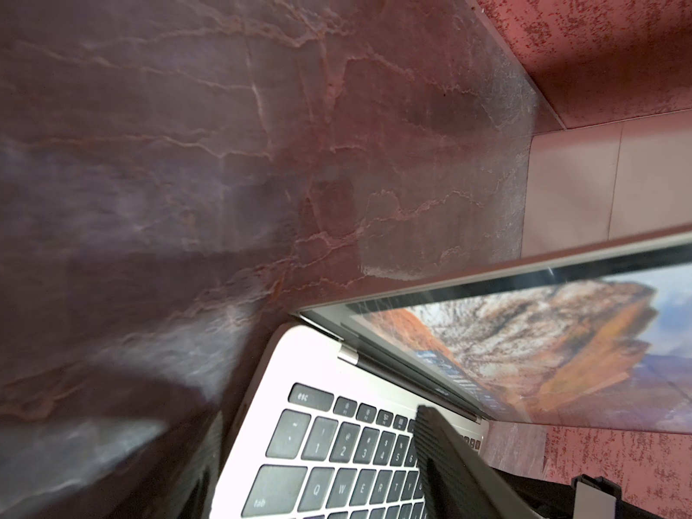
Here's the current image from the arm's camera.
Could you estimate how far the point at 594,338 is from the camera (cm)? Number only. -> 10.1
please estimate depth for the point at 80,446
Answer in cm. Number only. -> 6.8
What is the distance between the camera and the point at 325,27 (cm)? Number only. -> 11.6
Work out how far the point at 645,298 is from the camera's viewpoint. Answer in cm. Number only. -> 7.7
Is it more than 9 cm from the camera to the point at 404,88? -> Yes.
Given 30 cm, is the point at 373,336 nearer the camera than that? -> Yes.
